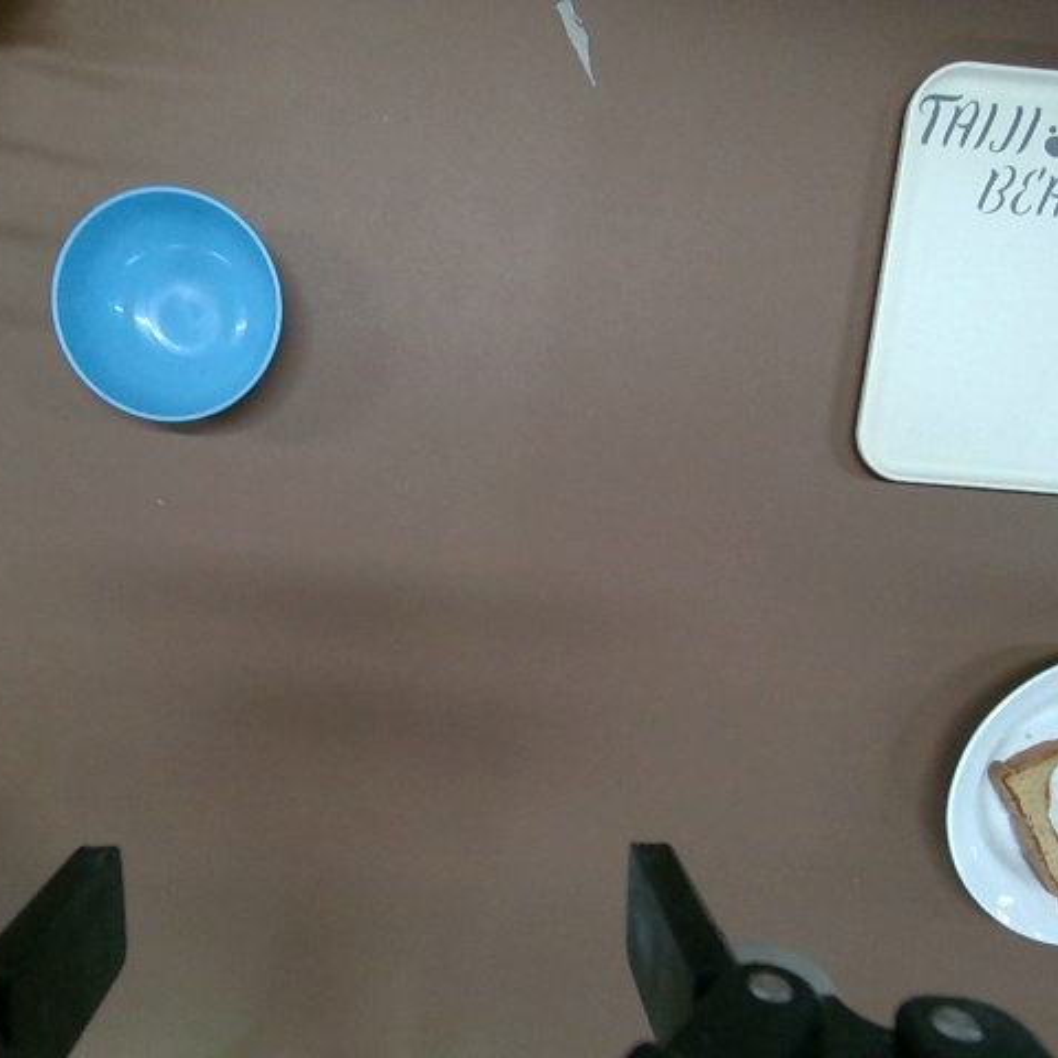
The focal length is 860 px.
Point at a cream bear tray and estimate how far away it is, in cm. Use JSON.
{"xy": [995, 386], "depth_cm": 57.0}
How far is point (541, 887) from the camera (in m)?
0.619
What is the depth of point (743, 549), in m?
0.585
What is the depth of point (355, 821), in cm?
60.8
